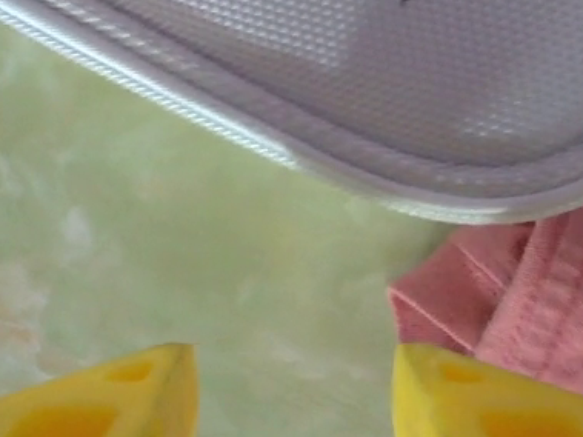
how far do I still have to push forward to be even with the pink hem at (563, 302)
0.045 meters
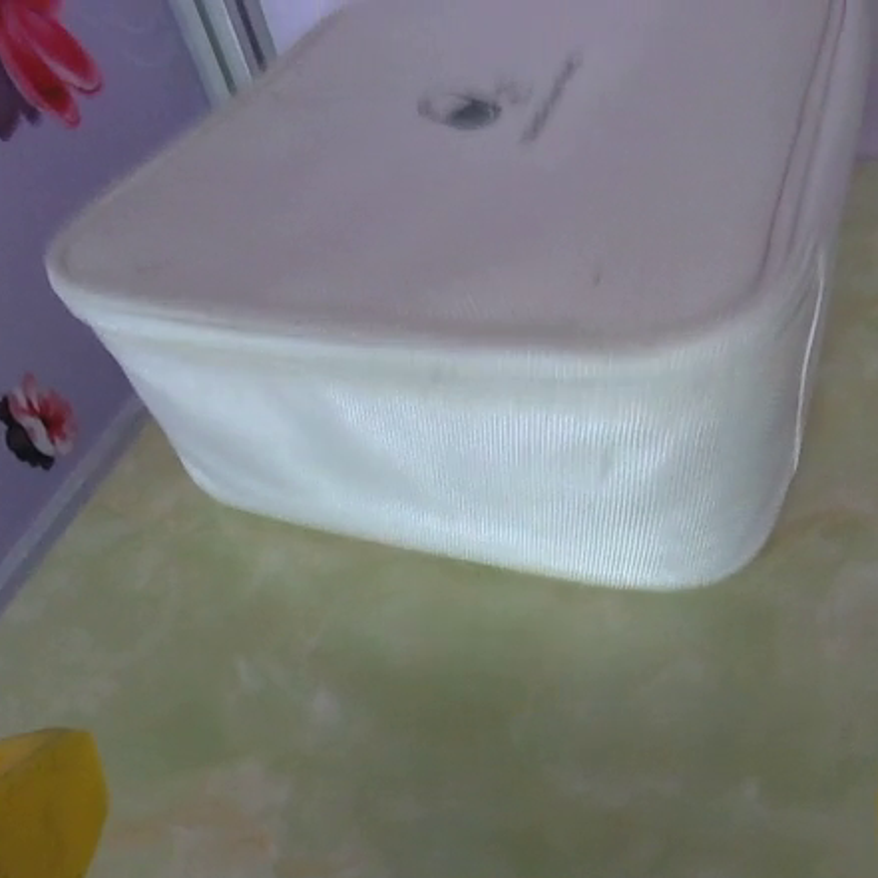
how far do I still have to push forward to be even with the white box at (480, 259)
0.132 meters
